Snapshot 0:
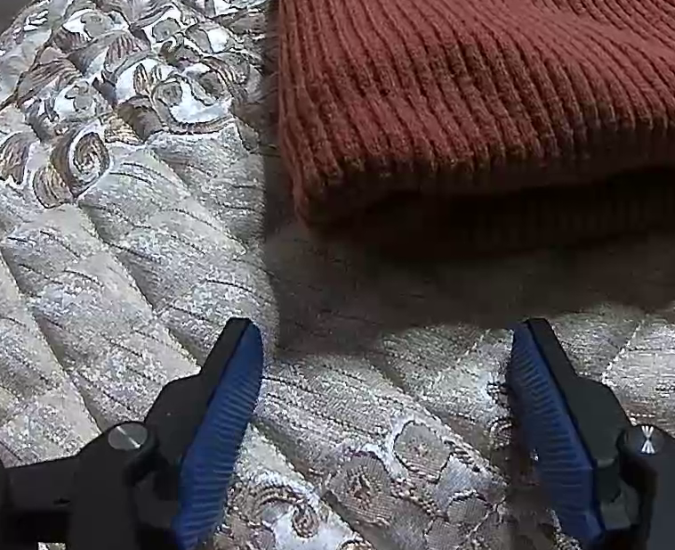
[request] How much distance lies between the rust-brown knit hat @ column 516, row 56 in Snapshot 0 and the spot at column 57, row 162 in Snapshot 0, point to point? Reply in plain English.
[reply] 0.152 m or so.
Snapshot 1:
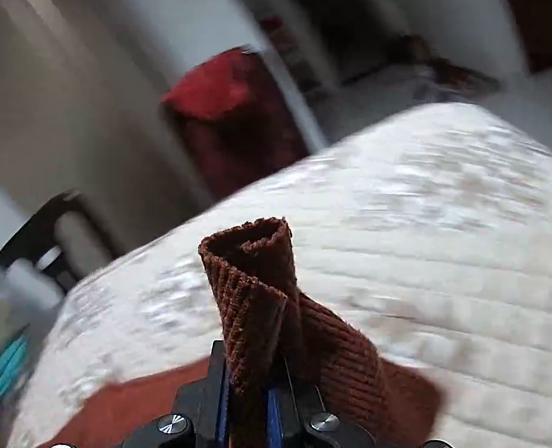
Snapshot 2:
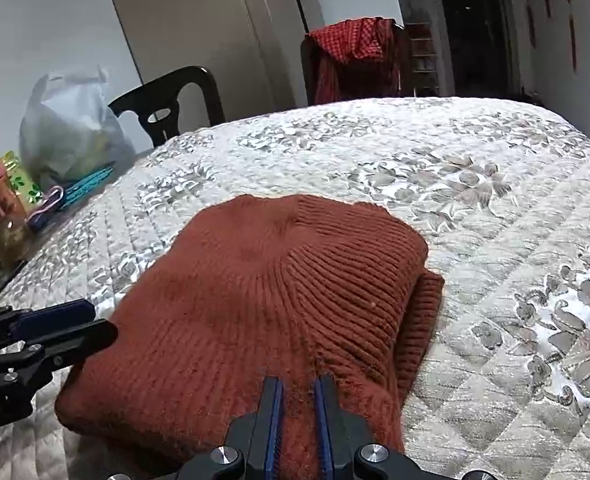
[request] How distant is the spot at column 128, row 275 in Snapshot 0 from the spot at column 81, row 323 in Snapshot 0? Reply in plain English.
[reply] Looks like 0.019 m.
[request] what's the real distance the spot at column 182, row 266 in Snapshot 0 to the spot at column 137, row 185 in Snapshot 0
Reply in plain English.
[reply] Close to 0.036 m.
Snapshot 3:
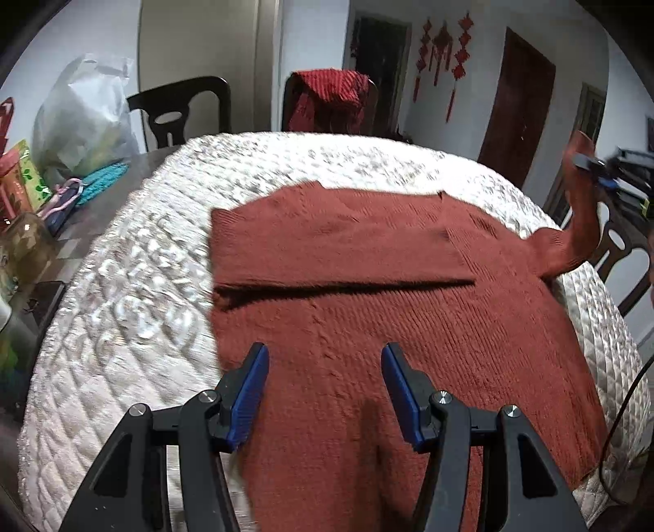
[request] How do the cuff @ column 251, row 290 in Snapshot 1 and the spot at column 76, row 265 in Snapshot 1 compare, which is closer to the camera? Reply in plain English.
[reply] The cuff @ column 251, row 290 in Snapshot 1 is in front.
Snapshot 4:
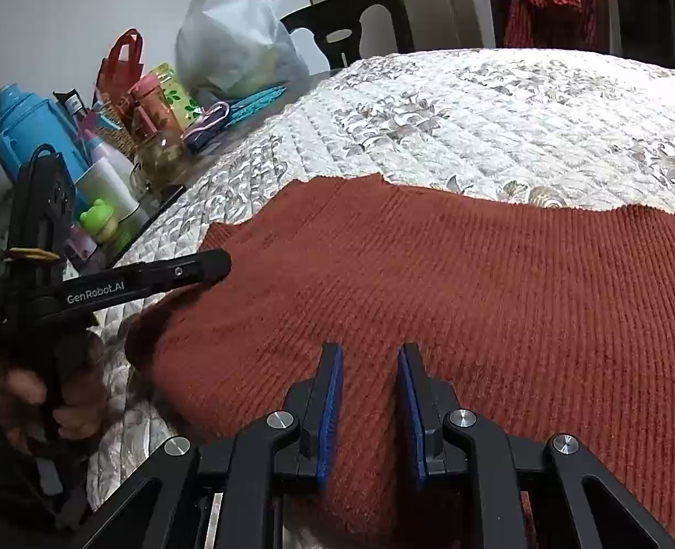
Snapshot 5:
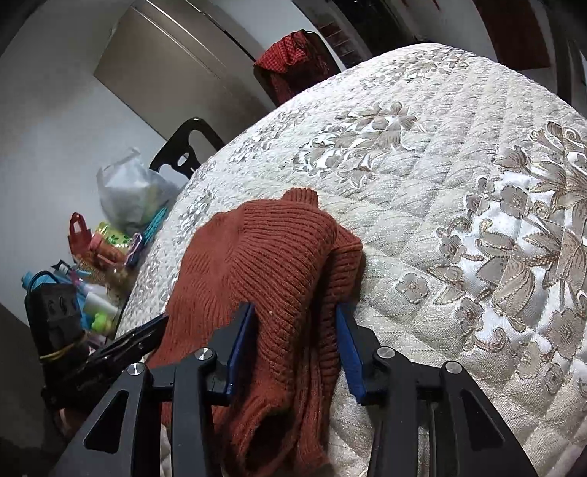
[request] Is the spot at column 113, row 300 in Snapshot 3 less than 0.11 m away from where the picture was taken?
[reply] no
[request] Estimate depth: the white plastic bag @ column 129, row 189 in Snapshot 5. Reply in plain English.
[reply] Somewhere near 0.783 m.
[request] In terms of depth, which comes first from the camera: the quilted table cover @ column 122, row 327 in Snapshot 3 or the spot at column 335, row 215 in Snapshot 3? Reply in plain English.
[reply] Looks like the quilted table cover @ column 122, row 327 in Snapshot 3.
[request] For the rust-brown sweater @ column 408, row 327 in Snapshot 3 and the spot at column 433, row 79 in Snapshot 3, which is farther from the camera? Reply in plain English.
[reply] The spot at column 433, row 79 in Snapshot 3 is deeper.
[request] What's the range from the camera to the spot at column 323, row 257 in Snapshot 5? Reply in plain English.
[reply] 0.116 m, roughly.
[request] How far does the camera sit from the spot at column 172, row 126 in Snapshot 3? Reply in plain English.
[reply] Roughly 0.546 m.
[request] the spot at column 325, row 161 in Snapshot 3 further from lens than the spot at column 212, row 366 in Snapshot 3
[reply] yes
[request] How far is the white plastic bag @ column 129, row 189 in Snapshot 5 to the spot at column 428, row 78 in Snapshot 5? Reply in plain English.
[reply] 1.025 m
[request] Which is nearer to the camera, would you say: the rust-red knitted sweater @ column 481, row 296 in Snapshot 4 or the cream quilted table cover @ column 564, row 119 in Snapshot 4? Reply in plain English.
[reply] the rust-red knitted sweater
